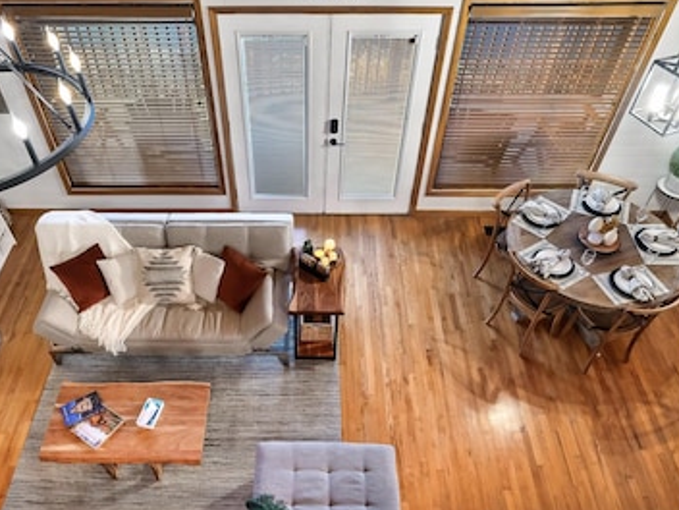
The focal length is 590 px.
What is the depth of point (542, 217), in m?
4.141
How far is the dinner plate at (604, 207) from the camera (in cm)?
413.7
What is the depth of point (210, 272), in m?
4.090
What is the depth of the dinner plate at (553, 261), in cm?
377.3
